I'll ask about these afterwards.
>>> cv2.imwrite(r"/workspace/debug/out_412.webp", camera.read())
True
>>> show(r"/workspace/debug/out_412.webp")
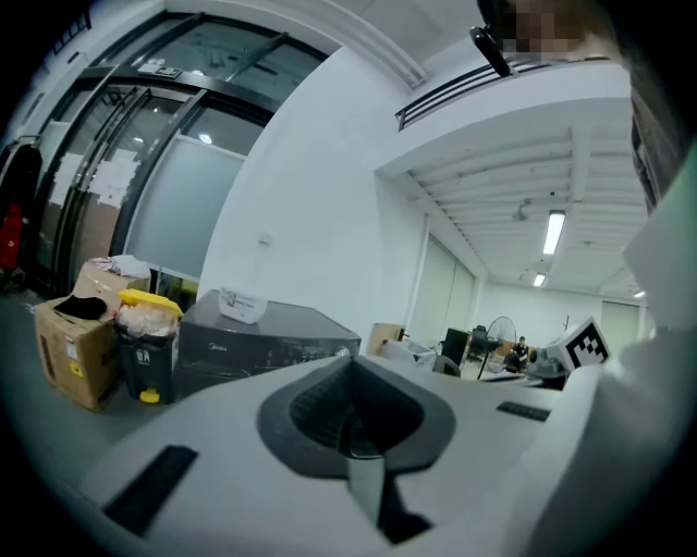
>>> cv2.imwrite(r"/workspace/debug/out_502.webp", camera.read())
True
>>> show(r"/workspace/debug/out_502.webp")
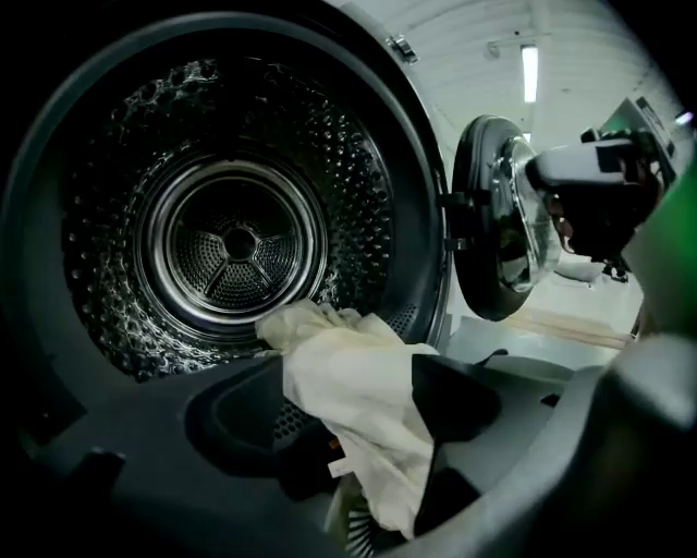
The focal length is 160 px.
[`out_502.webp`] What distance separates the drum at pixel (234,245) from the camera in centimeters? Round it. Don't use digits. Forty-two centimetres
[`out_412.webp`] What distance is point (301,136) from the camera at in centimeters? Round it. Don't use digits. One hundred fifteen centimetres
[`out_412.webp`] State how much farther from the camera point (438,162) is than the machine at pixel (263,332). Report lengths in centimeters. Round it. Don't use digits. One hundred eleven centimetres
